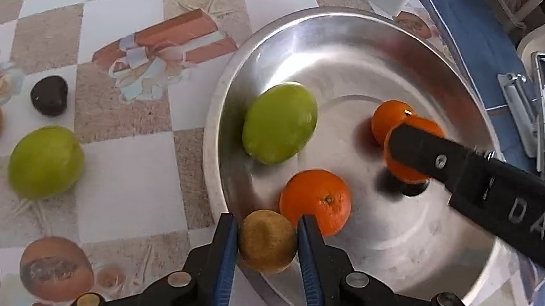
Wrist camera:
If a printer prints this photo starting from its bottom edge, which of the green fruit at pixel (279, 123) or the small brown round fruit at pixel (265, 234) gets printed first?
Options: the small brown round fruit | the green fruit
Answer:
the small brown round fruit
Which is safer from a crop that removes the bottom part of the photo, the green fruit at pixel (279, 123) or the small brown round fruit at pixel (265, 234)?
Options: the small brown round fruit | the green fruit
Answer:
the green fruit
